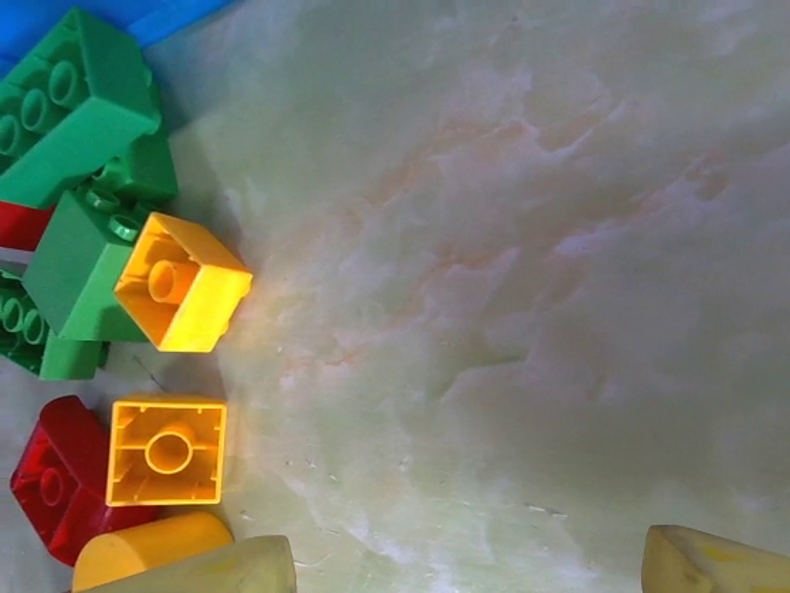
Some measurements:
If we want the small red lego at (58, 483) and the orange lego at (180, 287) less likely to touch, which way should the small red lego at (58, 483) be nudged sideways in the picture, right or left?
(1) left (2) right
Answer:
1
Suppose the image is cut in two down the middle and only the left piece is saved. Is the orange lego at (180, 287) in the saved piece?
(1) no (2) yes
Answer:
2
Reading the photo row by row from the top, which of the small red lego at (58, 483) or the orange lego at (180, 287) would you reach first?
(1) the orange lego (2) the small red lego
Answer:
1
